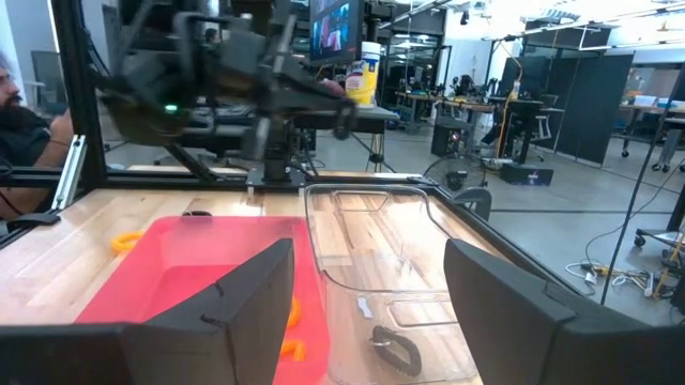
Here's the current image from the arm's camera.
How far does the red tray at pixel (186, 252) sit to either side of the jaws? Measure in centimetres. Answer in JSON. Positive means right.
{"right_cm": -20.7}
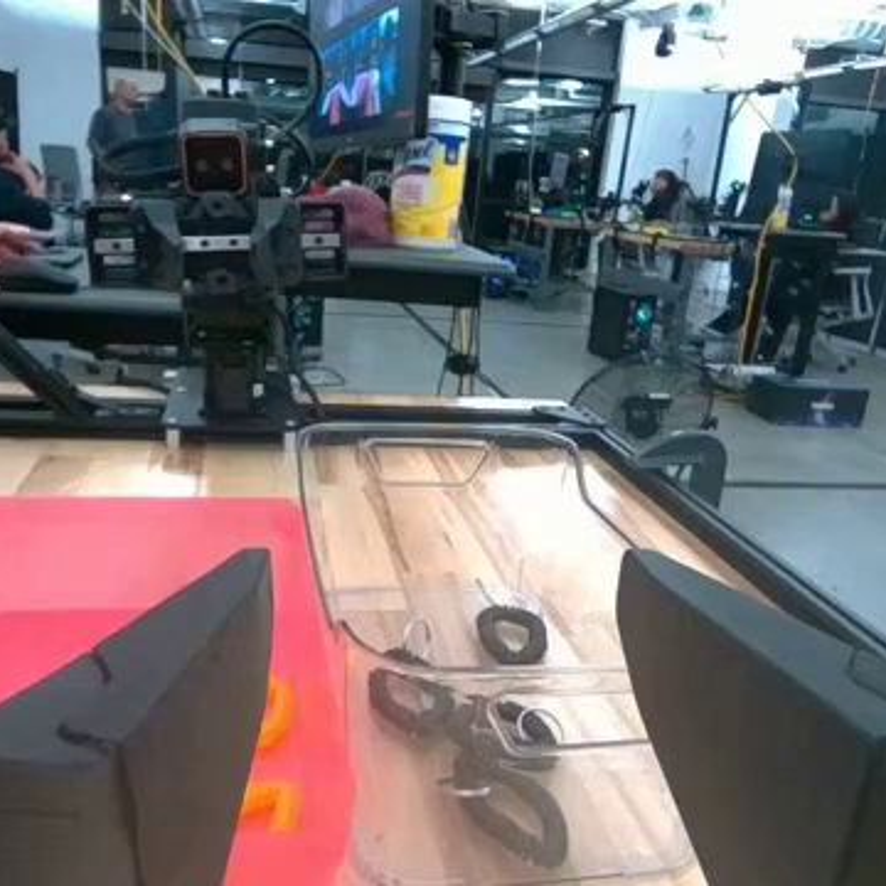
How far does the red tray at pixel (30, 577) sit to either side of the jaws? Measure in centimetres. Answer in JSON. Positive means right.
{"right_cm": -20.4}
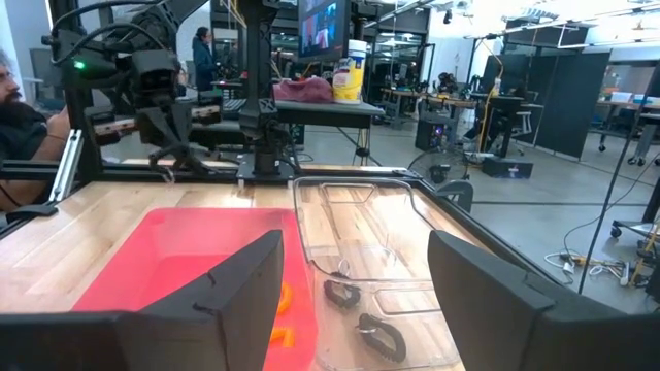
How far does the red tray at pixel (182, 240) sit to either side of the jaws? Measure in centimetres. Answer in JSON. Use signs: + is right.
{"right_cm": -20.4}
